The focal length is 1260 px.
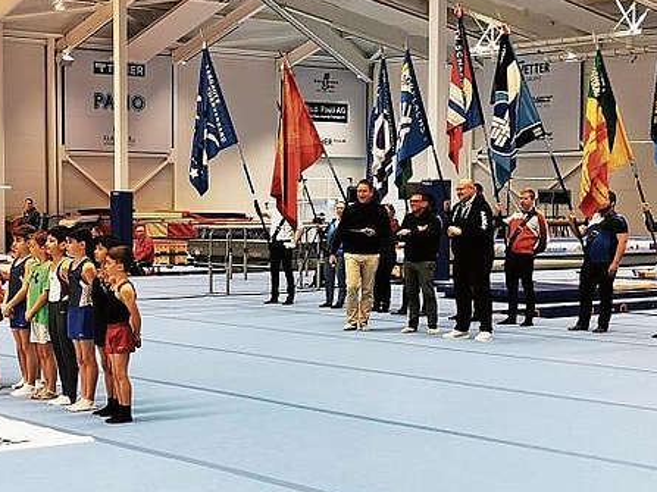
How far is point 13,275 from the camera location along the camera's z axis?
962 cm

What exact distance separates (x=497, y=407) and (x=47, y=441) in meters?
3.44

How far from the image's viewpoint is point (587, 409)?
947cm

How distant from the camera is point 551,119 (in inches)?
1442

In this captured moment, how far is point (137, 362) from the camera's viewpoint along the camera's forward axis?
12.0 m

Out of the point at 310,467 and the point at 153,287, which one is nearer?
the point at 310,467

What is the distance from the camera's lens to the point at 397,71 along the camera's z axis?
126 ft

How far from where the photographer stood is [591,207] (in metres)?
15.9

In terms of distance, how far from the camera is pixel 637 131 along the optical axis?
3436 cm

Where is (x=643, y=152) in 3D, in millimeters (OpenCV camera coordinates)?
(8441, -2532, 34409)

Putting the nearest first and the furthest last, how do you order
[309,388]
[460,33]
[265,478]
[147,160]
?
[265,478], [309,388], [460,33], [147,160]

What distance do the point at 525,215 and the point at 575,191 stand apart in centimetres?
2106

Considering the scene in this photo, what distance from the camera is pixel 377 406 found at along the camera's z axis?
31.2ft

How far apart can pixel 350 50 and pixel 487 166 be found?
529 centimetres

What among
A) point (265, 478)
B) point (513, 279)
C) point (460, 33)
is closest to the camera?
point (265, 478)

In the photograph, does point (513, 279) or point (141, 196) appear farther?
point (141, 196)

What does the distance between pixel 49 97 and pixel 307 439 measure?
27.6m

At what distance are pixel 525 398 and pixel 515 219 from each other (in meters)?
6.00

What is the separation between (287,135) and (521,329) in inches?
182

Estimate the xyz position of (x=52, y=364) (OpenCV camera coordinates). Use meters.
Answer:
(-2.09, 0.90, 9.46)

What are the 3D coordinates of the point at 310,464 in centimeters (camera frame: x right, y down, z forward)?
(-10, 126, 729)

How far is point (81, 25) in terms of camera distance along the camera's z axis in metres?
33.4

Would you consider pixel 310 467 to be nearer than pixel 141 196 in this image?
Yes
